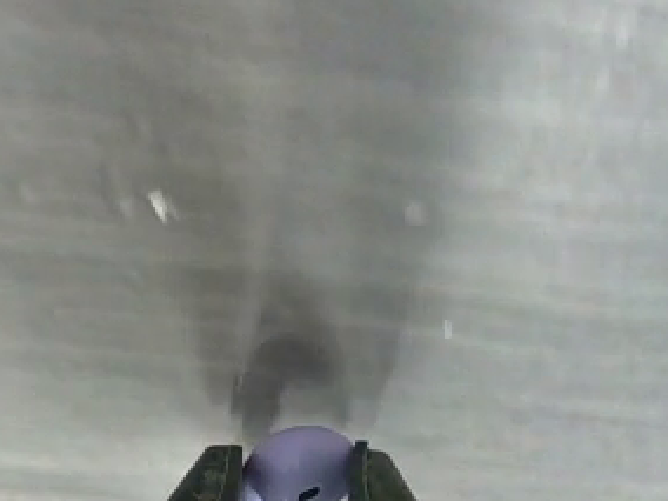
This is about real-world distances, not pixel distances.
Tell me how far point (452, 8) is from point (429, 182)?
24 millimetres

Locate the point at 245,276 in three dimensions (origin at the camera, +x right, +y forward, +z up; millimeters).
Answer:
(-13, 138, -4)

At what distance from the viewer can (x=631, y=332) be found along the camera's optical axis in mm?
150

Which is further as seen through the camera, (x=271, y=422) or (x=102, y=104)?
(x=271, y=422)

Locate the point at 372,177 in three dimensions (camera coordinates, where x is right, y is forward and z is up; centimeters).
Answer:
(0.5, 13.1, 1.0)

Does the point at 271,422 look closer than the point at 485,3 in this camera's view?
No

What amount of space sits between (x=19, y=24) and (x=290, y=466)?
0.242ft

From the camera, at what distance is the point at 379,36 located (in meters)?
0.120

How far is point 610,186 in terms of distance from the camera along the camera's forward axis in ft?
0.443

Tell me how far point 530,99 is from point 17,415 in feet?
0.306

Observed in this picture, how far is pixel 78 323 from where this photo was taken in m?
0.139

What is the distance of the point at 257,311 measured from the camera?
0.141 m

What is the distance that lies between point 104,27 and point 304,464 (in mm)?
70

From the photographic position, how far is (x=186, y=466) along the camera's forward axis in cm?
15.7

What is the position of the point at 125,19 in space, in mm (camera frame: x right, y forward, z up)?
(-26, 116, 28)

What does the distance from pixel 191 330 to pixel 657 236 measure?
7.2cm

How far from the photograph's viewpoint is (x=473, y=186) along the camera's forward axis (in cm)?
13.3

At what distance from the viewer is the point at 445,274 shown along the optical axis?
141mm

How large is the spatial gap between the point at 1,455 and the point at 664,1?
12.2 centimetres

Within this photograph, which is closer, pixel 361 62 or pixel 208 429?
pixel 361 62

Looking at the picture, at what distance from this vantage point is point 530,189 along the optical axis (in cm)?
13.4
